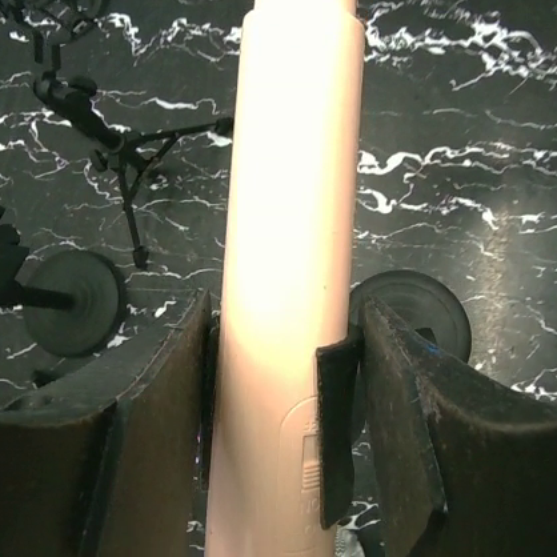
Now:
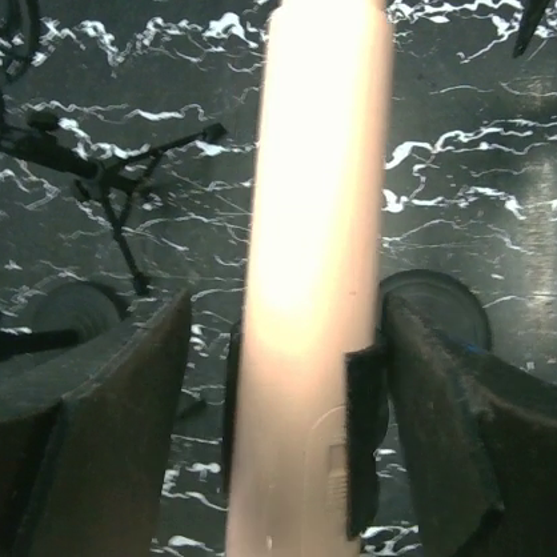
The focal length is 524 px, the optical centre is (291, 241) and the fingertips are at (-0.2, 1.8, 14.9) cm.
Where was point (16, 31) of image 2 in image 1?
out of view
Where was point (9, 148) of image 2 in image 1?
[60, 99]
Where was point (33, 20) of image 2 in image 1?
out of view
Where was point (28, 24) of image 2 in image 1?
out of view
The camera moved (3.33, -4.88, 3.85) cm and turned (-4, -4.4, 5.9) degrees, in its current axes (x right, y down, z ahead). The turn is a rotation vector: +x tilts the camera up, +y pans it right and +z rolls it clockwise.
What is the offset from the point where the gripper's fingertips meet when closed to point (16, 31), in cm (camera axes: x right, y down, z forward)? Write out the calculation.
In image 1: out of view, so can't triangulate
Depth by eye ≈ 29.6 cm
Right of the camera ≈ -15.7 cm
Down from the camera ≈ -12.0 cm
Offset = (right, down, depth) - fingertips = (-15.7, -12.0, 29.6) - (-0.2, 1.8, 14.9) = (-15.5, -13.8, 14.7) cm
Would the fingertips close on that exact spot? no
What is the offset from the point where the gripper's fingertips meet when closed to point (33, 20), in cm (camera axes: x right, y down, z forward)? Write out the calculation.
In image 1: out of view, so can't triangulate
Depth by eye ≈ 28.2 cm
Right of the camera ≈ -14.0 cm
Down from the camera ≈ -12.1 cm
Offset = (right, down, depth) - fingertips = (-14.0, -12.1, 28.2) - (-0.2, 1.8, 14.9) = (-13.8, -13.9, 13.3) cm
Would the fingertips close on that exact spot? no
